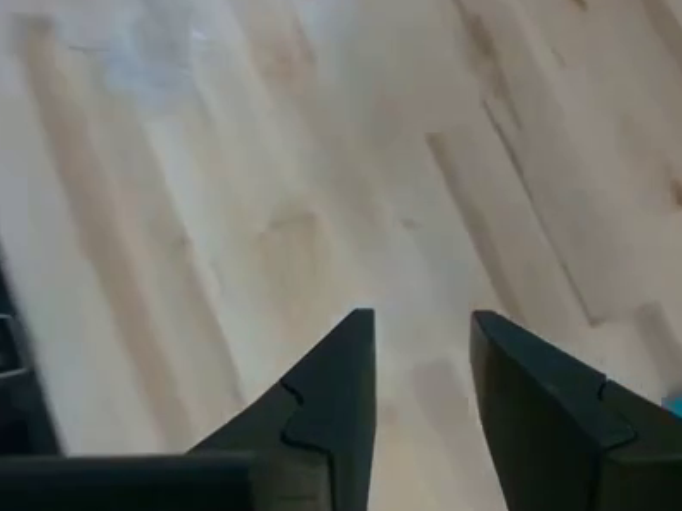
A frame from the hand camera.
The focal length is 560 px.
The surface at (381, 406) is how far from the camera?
The depth is 36.3 cm.

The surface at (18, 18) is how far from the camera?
The depth is 44.8 cm.

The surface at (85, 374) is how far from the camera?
The depth is 41.3 cm.

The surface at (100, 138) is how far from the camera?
The depth is 42.3 cm.

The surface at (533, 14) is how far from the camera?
The depth is 35.6 cm.

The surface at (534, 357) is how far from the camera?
The depth is 8.4 cm.

